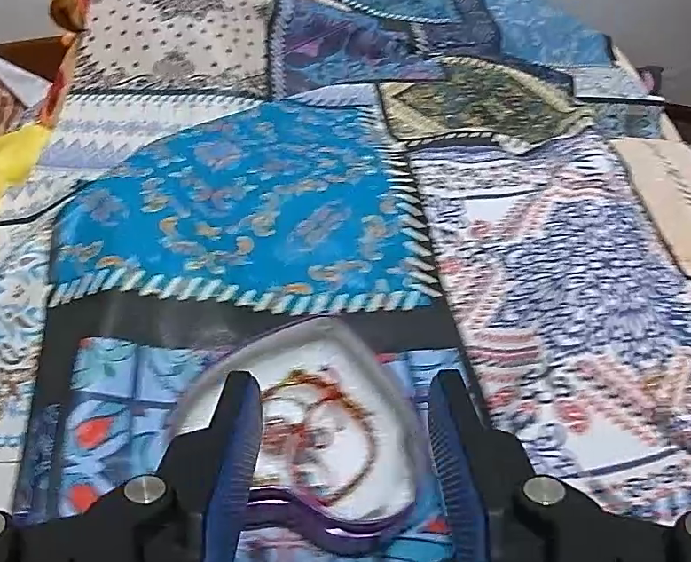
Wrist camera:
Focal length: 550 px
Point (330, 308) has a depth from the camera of 29.1 centimeters.
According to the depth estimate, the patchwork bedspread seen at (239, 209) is 32.6 centimeters from the camera.
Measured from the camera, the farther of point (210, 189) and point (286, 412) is point (210, 189).
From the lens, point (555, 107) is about 53.9 centimeters away.
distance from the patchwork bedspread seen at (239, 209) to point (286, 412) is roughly 15.1 centimeters
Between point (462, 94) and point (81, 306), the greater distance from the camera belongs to point (462, 94).
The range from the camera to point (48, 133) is 48.0 centimeters.
